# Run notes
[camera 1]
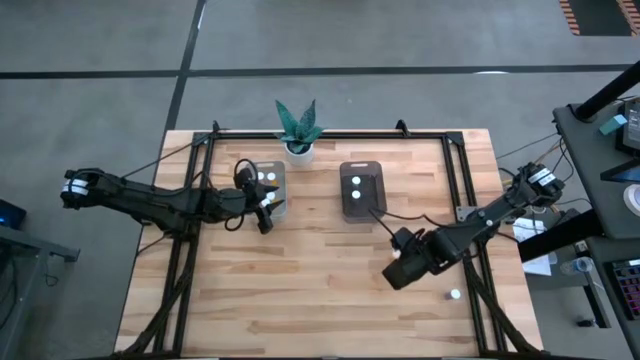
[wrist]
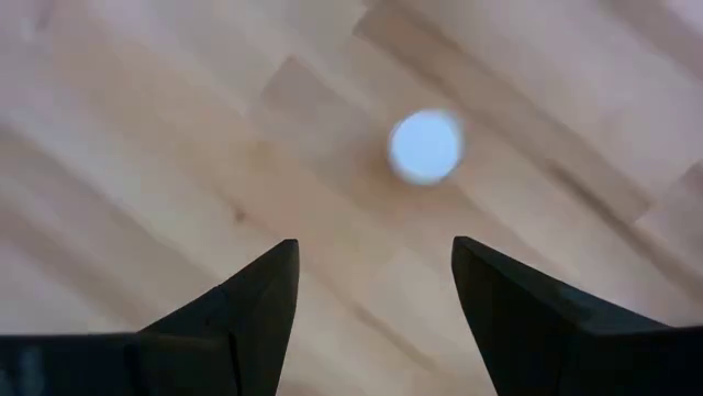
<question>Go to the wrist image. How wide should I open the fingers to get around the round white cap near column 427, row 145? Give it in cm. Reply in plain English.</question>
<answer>I'd say 2.9 cm.</answer>
